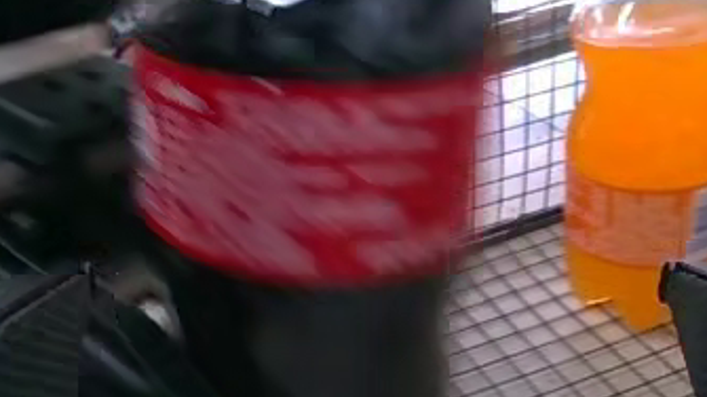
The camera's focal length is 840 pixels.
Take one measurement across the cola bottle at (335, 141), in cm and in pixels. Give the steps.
True span ≈ 5.3 cm
Opposite edges: (136, 137), (474, 144)
Span in the image = √((474 − 136)² + (144 − 137)²) = 338 px
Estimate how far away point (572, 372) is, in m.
0.324
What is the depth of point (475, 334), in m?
0.352
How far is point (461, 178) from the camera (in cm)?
12.7
